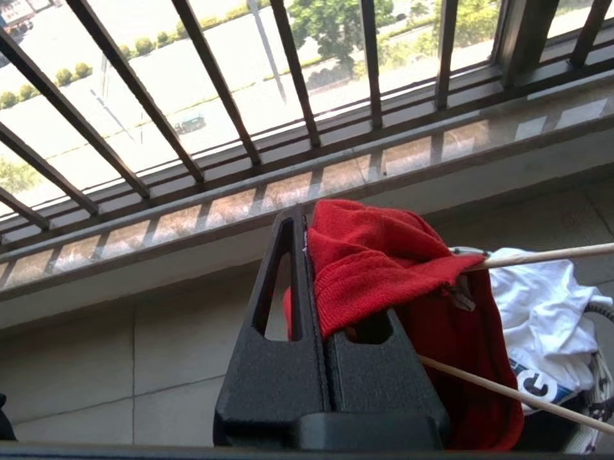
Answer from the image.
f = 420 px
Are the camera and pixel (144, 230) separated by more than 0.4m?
Yes
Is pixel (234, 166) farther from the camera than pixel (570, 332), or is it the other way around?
Pixel (234, 166)
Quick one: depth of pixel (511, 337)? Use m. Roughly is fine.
~0.60m
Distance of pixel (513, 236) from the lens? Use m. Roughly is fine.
~1.04m
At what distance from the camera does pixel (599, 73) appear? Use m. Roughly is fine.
~0.86m
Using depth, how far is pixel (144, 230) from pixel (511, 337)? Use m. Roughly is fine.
~0.73m
